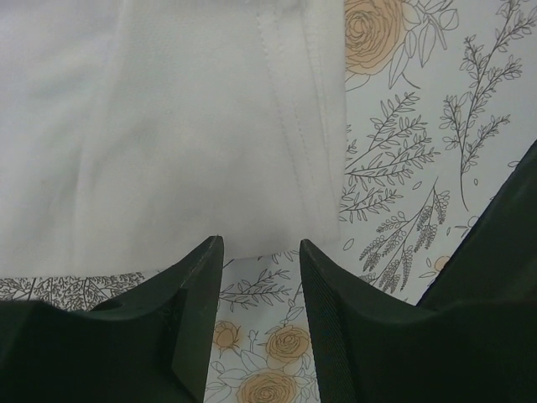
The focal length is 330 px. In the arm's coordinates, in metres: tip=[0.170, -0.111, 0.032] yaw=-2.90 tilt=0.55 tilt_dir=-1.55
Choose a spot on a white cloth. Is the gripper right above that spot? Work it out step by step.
White cloth: at (166, 123)
Going straight down, the gripper lands at: (254, 226)
Error right in the picture ≈ -0.039 m
Error up in the picture ≈ 0.052 m
Picture right, in the arm's axes = (cos(yaw), sin(yaw)) = (cos(-2.90), sin(-2.90)) = (-0.971, -0.239)
Picture up, in the arm's axes = (-sin(yaw), cos(yaw)) = (0.239, -0.971)
Move = error right × picture right + error up × picture up = -0.039 × (-0.971, -0.239) + 0.052 × (0.239, -0.971) = (0.050, -0.041) m
Goal = tip + move = (0.170, -0.111) + (0.050, -0.041) = (0.220, -0.152) m
Distance to move = √(0.050² + (-0.041)²) = 0.065 m
Lined up (within 0.02 m)? 0.065 ≥ 0.02, so no
